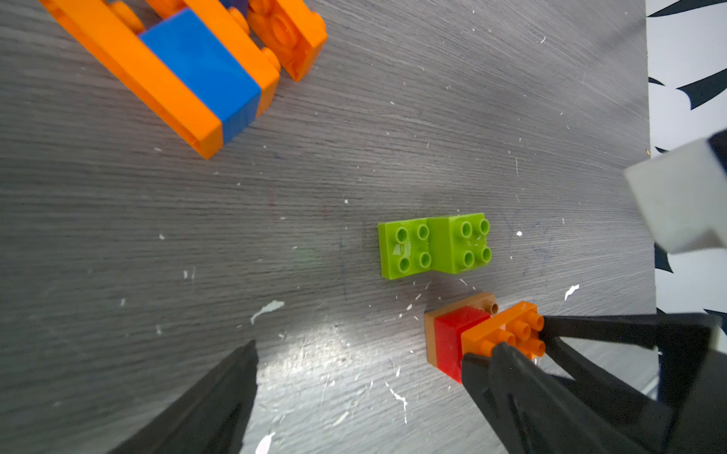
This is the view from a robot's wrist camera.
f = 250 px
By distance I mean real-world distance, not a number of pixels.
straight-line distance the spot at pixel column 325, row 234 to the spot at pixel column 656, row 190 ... 0.131 meters
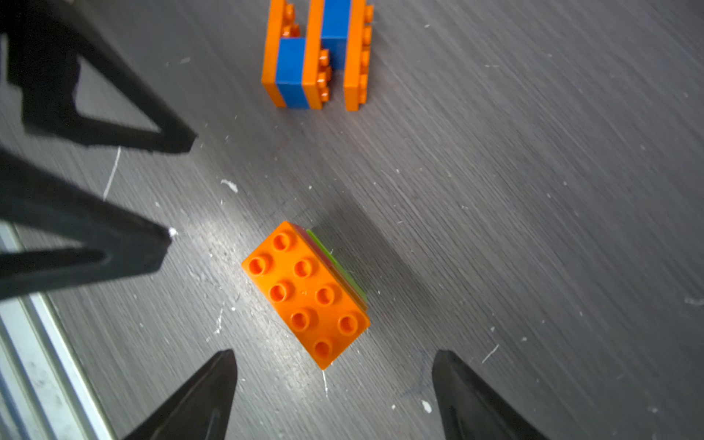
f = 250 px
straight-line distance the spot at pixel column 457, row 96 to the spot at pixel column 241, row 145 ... 0.175 meters
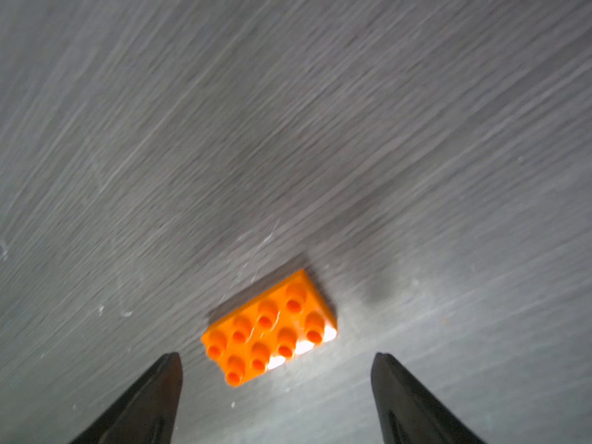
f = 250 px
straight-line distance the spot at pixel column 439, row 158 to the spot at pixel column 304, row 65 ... 0.061 meters
